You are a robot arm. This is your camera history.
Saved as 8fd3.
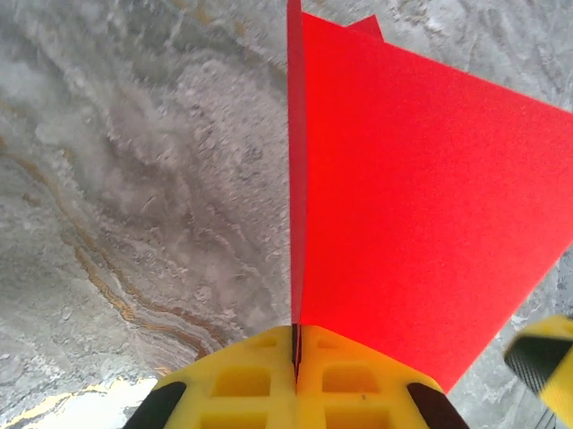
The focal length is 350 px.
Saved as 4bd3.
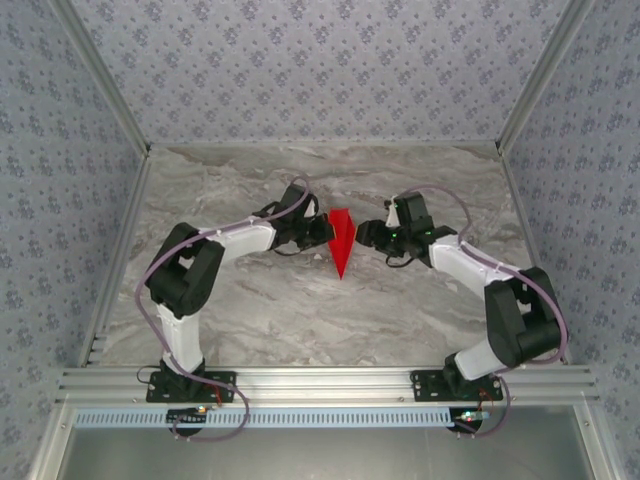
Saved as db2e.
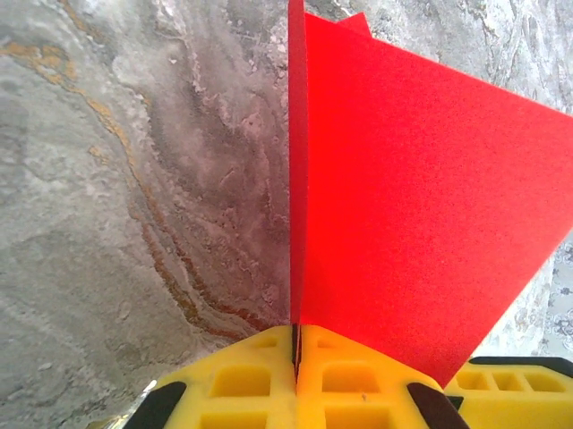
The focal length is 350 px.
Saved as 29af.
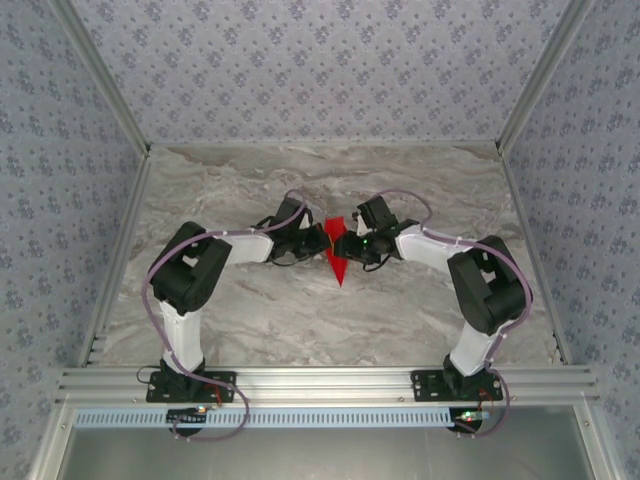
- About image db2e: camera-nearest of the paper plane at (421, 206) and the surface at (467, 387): paper plane at (421, 206)
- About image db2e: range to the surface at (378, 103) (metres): 0.080
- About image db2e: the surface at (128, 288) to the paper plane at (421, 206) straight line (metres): 0.072
